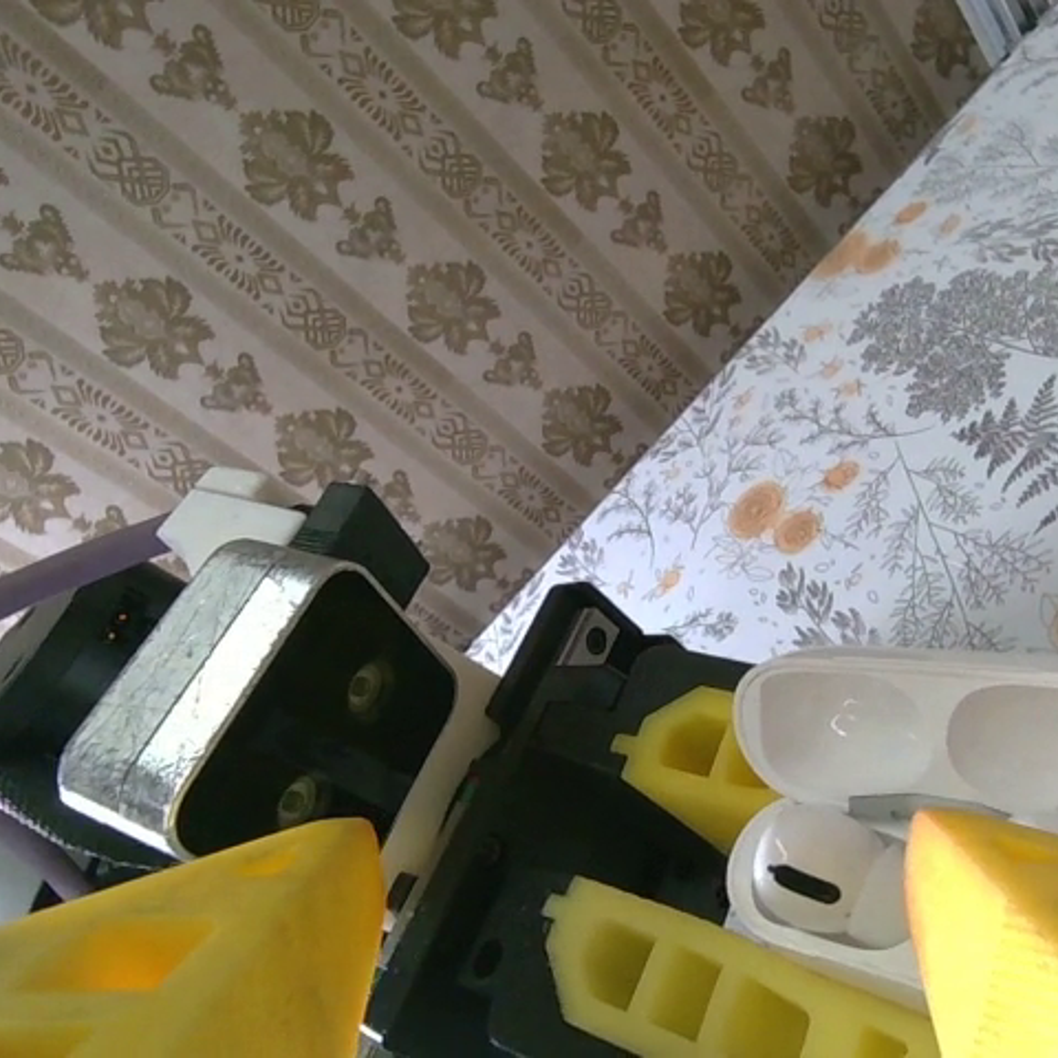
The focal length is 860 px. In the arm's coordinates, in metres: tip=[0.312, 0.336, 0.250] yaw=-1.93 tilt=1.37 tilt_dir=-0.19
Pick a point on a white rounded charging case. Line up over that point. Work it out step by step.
White rounded charging case: at (891, 732)
Going straight down, the gripper lands at: (789, 943)
Gap right in the picture ≈ 0.023 m
Gap up in the picture ≈ 0.018 m
Picture right, in the arm's axes = (cos(yaw), sin(yaw)) = (cos(-1.93), sin(-1.93)) = (-0.352, -0.936)
Picture up, in the arm's axes = (-sin(yaw), cos(yaw)) = (0.936, -0.352)
Move = gap right · picture right + gap up · picture up = 0.023 · (-0.352, -0.936) + 0.018 · (0.936, -0.352) = (0.009, -0.028) m
New position = tip + move = (0.312, 0.336) + (0.009, -0.028) = (0.321, 0.308) m
Distance to move = √(0.009² + (-0.028)²) = 0.029 m
Already lined up (within 0.02 m)? 0.029 ≥ 0.02, so no
